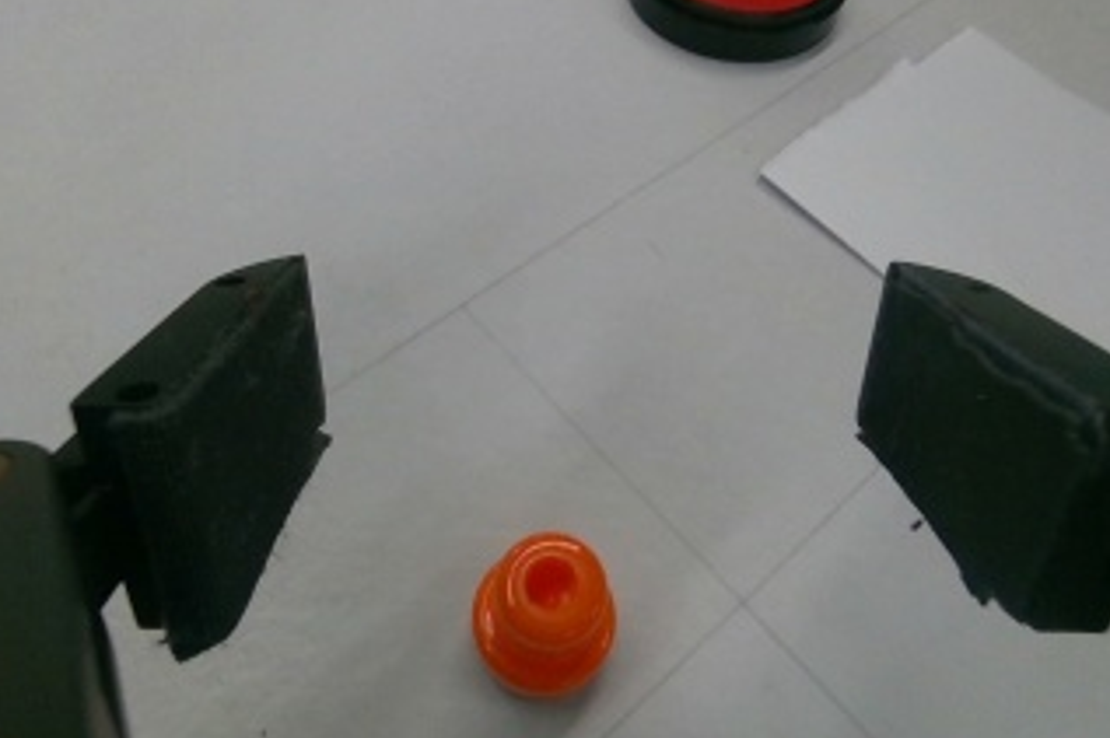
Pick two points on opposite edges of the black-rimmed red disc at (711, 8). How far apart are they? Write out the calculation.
True size ≈ 6.0 cm
Opposite edges: (635, 8), (838, 8)
Size in the image = 838 - 635 = 203 px
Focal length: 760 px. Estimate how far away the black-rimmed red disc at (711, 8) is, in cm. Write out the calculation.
Distance from the camera = focal length · true size / size in the image = 760 · 6.0 / 203 = 22.5 cm
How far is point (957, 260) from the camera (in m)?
0.195
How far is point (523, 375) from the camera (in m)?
0.173
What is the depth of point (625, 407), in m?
0.171
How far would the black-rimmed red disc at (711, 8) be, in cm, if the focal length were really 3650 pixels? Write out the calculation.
Distance from the camera = focal length · true size / size in the image = 3650 · 6.0 / 203 = 107.9 cm
